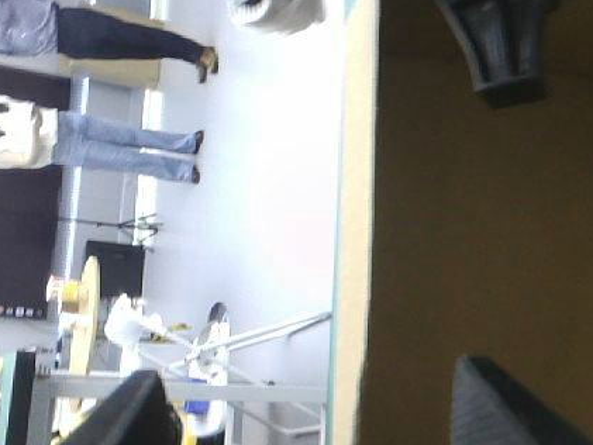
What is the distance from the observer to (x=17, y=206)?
16.592ft

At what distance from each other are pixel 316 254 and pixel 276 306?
1.267 feet

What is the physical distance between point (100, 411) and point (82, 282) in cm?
333.8

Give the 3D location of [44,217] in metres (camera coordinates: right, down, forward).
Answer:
(-1.835, -0.035, 5.107)

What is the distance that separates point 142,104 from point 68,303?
238.4 centimetres

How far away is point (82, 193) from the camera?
5.270 m

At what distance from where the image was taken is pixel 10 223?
503.7 centimetres

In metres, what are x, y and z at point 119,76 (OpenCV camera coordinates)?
(-1.314, -1.082, 5.203)

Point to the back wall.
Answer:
[490,282]

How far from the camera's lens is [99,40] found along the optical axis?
4.066m

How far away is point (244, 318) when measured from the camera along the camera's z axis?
3200mm

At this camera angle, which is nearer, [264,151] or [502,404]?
[502,404]

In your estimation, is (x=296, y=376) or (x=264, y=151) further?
(x=264, y=151)

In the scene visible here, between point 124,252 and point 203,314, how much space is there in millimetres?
1640

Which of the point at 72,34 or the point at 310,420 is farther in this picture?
the point at 72,34

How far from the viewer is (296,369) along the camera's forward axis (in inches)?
101.00

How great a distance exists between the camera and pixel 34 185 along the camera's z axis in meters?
5.106

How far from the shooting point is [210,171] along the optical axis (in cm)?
404.4
